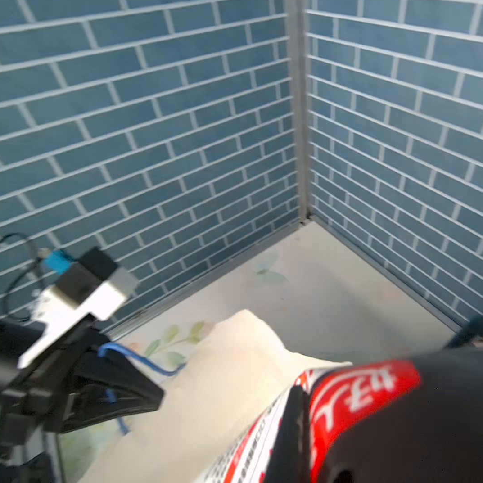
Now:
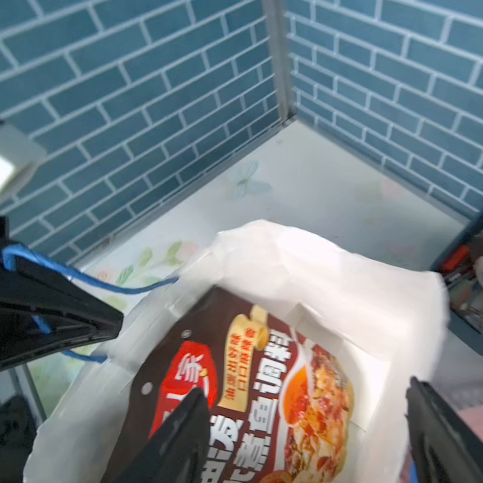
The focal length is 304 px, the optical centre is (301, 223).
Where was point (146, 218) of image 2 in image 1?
[176, 296]
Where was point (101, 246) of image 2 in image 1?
[134, 317]
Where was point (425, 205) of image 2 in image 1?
[420, 310]
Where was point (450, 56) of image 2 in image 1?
[436, 196]
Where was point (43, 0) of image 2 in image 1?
[139, 140]
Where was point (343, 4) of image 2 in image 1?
[356, 146]
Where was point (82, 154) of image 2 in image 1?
[137, 242]
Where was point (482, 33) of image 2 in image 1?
[459, 184]
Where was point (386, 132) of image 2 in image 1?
[388, 242]
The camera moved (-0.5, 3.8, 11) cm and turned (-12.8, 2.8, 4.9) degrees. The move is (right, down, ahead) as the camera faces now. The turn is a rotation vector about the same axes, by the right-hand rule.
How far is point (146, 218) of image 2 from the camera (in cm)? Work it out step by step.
In image 1: (176, 296)
Lens distortion: small, but non-square pixels can throw off triangulation
Estimated depth ≈ 65.1 cm
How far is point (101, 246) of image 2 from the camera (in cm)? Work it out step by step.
In image 1: (134, 317)
Lens distortion: small, but non-square pixels can throw off triangulation
Estimated depth ≈ 64.3 cm
